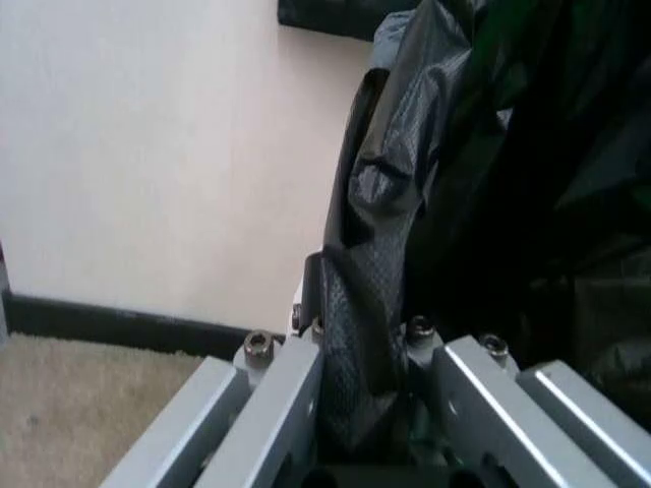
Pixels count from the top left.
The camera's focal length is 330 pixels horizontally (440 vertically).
Looking at this photo, what's the depth of the bag at (371, 305)? Roughly is fine. Use a full sentence.
From the lens, the bag at (371, 305) is about 9 cm away.
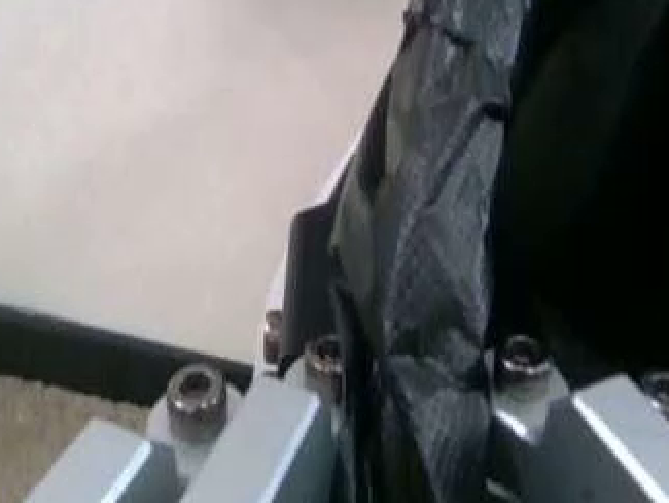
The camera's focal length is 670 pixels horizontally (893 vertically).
Looking at this photo, what's the depth of the point at (233, 275)? Roughly is fine. Use a full sentence.
From the lens, the point at (233, 275) is about 58 cm away.
